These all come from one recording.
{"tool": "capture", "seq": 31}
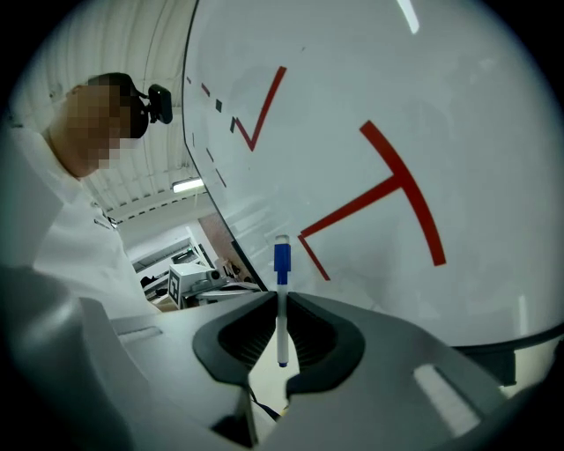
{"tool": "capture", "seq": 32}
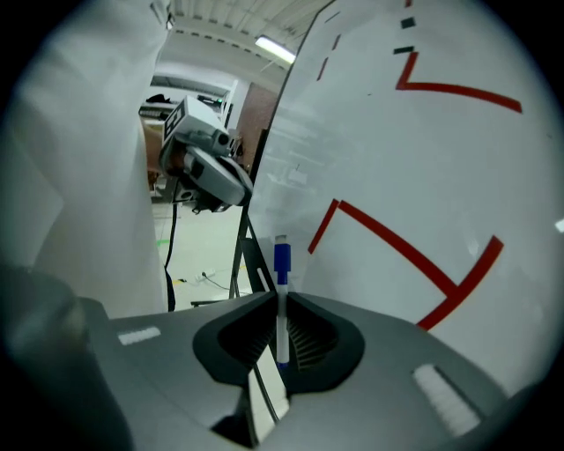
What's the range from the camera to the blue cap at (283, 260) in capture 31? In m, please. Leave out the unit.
0.115
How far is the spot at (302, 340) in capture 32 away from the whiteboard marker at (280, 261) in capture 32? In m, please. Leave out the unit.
0.066
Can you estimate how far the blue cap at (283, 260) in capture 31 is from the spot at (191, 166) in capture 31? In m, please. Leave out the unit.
2.573
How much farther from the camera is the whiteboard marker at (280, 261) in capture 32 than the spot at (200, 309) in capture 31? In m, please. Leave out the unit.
0.052
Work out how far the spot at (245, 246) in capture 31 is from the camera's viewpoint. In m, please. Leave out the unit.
0.425
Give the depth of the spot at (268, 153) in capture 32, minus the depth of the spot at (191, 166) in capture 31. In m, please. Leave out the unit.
-1.541
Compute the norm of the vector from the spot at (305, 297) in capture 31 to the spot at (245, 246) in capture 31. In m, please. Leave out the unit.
0.358
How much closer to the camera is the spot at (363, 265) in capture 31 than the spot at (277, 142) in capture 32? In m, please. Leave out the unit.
0.183
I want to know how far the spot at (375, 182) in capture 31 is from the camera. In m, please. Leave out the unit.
0.087
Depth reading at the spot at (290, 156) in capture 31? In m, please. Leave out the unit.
0.135
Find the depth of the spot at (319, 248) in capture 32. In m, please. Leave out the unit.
0.167
